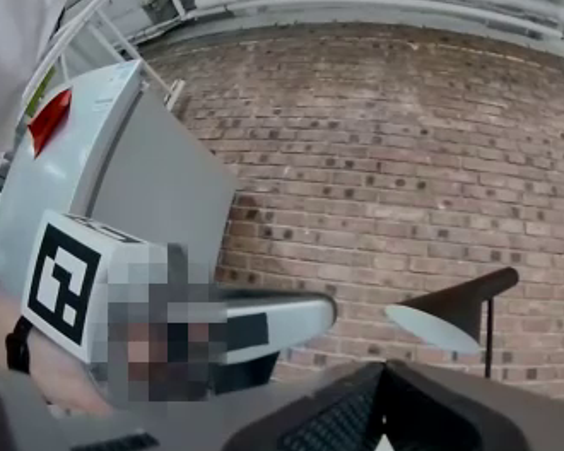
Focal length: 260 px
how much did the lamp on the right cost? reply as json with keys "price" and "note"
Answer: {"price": null, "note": "can't tell the price from a photo"}
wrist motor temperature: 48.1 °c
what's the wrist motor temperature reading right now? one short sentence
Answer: the wrist motor is reading 48.1 °c.
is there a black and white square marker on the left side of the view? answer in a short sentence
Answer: yes, there's a black and white square marker on the left.
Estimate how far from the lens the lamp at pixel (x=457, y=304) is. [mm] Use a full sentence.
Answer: The image puts the lamp at pixel (x=457, y=304) at a depth of 296 millimeters.
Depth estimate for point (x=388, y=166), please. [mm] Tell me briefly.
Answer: Point (x=388, y=166) has a depth from the camera of 893 millimeters.
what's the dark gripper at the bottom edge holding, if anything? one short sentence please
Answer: i can't see it clearly holding anything.
